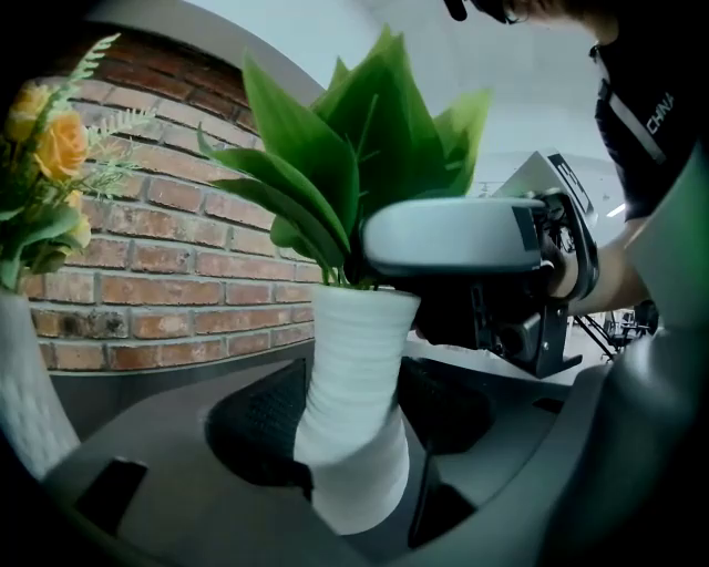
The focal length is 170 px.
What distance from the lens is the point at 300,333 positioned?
1.563 feet

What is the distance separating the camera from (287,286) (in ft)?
1.412

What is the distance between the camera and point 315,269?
50.8 centimetres

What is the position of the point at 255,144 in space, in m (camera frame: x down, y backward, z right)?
(-0.330, -0.300, -0.238)

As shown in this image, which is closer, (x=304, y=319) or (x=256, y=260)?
(x=256, y=260)

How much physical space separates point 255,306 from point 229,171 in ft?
1.018

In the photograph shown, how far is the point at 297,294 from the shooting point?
45.8 cm

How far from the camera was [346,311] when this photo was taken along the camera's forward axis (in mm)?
66

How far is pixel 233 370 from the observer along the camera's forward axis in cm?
27.6

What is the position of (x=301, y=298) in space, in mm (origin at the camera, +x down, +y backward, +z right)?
(51, -473, -152)

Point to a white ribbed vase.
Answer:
[355,375]

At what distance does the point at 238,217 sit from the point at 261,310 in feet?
0.726

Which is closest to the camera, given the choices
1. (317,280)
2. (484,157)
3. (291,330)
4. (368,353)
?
(368,353)

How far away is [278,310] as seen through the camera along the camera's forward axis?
41.2cm

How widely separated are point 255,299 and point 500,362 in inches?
28.78

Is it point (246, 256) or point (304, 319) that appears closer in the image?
point (246, 256)

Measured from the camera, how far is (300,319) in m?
0.473

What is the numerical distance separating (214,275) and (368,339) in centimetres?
35.9
